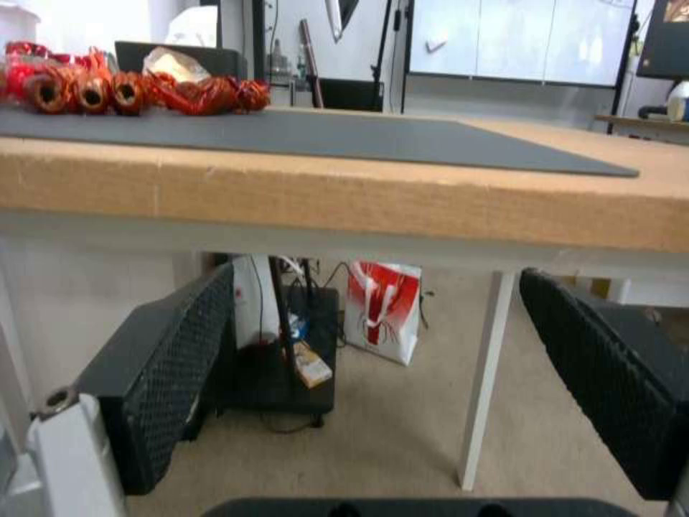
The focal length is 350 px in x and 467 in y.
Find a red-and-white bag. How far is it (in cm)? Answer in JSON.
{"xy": [381, 309], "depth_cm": 135.6}
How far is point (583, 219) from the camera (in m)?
0.156
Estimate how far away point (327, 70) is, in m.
2.686
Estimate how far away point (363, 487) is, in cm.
95.3
